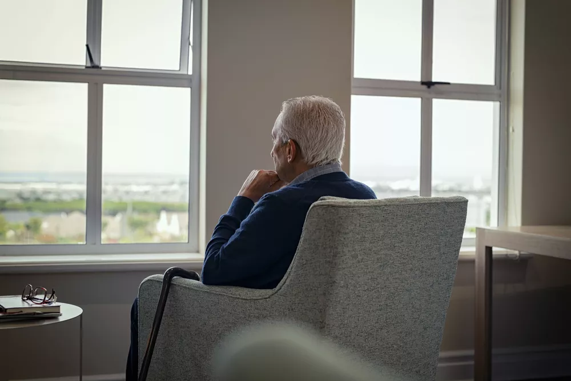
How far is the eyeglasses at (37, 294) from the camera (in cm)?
365.9
